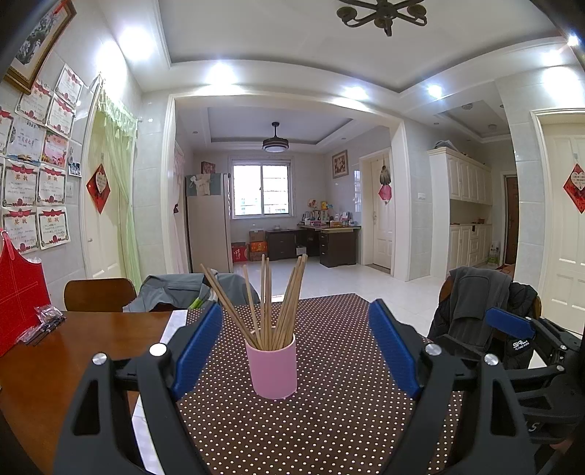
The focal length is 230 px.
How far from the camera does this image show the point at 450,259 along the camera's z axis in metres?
2.919

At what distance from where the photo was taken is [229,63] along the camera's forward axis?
163.9cm

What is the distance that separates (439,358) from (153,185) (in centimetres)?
243.4

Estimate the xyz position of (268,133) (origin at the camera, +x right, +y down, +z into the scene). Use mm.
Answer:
(-513, -2166, 4015)

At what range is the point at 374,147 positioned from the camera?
3.517 meters

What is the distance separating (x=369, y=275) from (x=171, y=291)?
10.445ft

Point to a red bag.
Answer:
[18,292]

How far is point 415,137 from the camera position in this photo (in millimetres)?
2835

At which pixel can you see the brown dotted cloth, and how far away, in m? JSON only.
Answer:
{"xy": [329, 420], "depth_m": 0.262}

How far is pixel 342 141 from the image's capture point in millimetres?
4252

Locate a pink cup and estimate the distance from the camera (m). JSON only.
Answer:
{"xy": [272, 369], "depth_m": 0.312}

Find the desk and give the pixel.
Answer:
(55, 351)

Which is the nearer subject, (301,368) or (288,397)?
(288,397)

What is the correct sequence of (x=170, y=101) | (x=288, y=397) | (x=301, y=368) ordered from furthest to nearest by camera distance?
(x=170, y=101)
(x=301, y=368)
(x=288, y=397)

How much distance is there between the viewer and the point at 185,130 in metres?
3.176

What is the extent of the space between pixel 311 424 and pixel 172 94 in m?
2.816

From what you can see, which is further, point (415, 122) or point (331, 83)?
point (415, 122)

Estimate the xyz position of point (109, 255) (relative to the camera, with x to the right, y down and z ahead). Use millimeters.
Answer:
(-1559, 93, 1419)

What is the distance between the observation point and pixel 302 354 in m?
0.454

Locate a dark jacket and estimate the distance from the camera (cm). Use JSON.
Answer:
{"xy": [475, 300], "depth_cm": 58.4}

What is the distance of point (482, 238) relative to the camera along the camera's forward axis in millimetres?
3209

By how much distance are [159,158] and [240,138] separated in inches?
102.96
